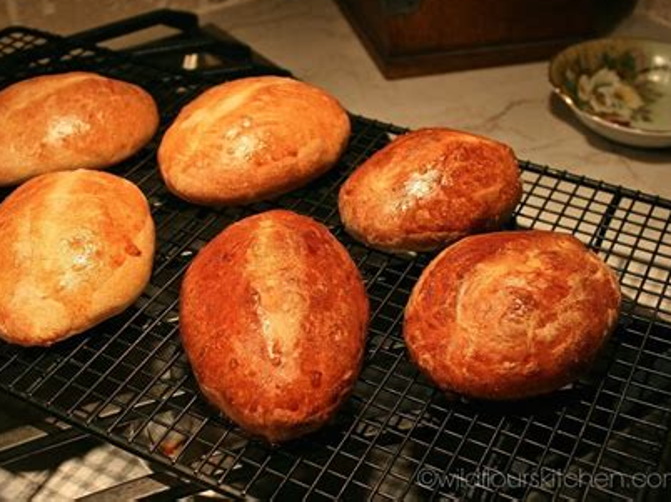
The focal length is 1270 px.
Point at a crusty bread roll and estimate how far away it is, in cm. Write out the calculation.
Location: (274, 324)
Opposite edges: (266, 212), (282, 439)
Span in the image = sqrt((282 - 266)^2 + (439 - 212)^2) = 228 px
True span ≈ 10.3 cm
Depth = focal length * true span / span in the image = 1270 * 10.3 / 228 = 57.4 cm
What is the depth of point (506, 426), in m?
0.570
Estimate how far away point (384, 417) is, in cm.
58.2
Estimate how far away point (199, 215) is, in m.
0.702
